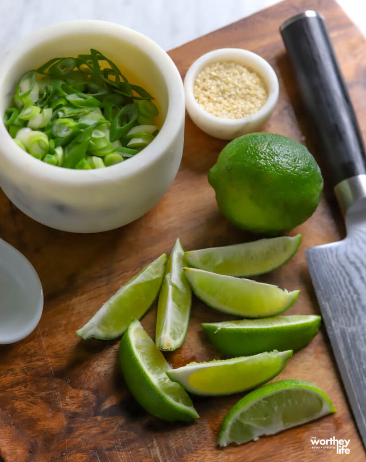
From the camera, how far is the whole lime? Report lengths in inches. Round it. 15
the depth at the lime wedge located at (x=230, y=373)? Report lengths in inches. Round it. 15
Let me know the depth of the pile of sesame seeds. Report lengths in inches. Round it. 18
the small white ceramic dish located at (x=231, y=123) further from lens than pixel (x=33, y=5)
(yes/no) no
